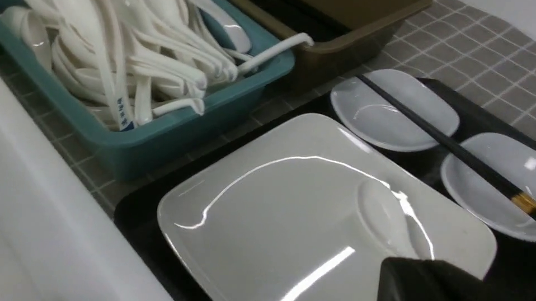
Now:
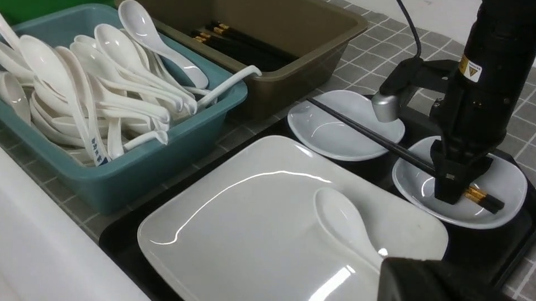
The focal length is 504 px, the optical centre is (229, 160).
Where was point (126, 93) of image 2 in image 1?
[159, 49]
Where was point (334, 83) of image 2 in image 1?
[383, 60]
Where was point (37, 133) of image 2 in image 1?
[56, 83]
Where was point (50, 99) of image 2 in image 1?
[75, 46]
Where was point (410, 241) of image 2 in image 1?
[457, 251]
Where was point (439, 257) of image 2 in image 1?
[488, 274]
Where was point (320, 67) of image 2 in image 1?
[369, 41]
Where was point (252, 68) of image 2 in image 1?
[304, 36]
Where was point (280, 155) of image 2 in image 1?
[320, 137]
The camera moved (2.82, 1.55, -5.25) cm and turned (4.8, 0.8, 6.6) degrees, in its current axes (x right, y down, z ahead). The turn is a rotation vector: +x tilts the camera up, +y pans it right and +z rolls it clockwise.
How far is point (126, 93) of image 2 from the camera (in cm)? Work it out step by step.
Match in image 1: (159, 49)
Lens distortion: small
Corrected for the turn = (159, 49) rotated by (-4.8, -0.8, -6.6) degrees = (143, 101)
Shift in x = 143 - 126 = 17 px
Pixels from centre = 143 - 229 = -86 px
Depth = (focal length * move right - pixels from centre * move ahead) / shift = (504 * 2.82 - (-86) * (-5.25)) / 17 = (1421.28 - 451.5) / 17 = 969.78 / 17 = 57.0 cm
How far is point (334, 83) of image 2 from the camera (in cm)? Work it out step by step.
Match in image 1: (383, 60)
Lens distortion: small
Corrected for the turn = (383, 60) rotated by (-4.8, -0.8, -6.6) degrees = (363, 87)
Shift in x = 363 - 334 = 29 px
Pixels from centre = 363 - 229 = 134 px
Depth = (focal length * move right - pixels from centre * move ahead) / shift = (504 * 2.82 - 134 * (-5.25)) / 29 = (1421.28 - (-703.5)) / 29 = 2124.78 / 29 = 73.3 cm
